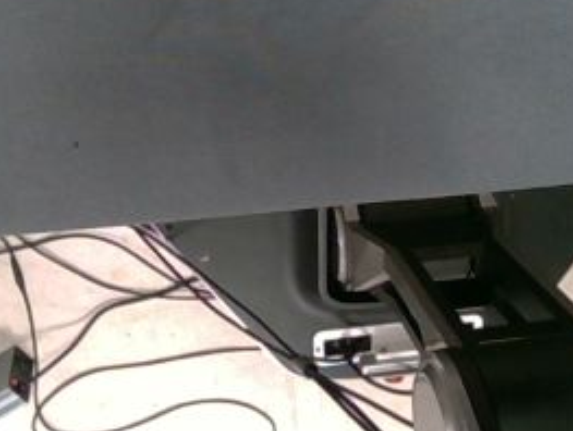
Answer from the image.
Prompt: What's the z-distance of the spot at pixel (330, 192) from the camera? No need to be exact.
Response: 268 millimetres

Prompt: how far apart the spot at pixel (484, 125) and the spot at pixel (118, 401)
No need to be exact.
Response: 1304 millimetres

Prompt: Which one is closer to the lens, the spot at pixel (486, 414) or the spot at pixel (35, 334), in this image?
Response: The spot at pixel (486, 414)

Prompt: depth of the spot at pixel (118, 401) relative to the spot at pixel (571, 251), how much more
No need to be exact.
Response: 417 millimetres

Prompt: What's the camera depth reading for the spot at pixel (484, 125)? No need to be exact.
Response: 262 millimetres

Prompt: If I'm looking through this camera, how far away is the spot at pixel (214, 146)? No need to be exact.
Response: 252 millimetres

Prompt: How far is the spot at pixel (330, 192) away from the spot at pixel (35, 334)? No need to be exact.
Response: 1201 millimetres

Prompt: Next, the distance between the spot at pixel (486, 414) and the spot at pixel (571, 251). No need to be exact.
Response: 568 millimetres

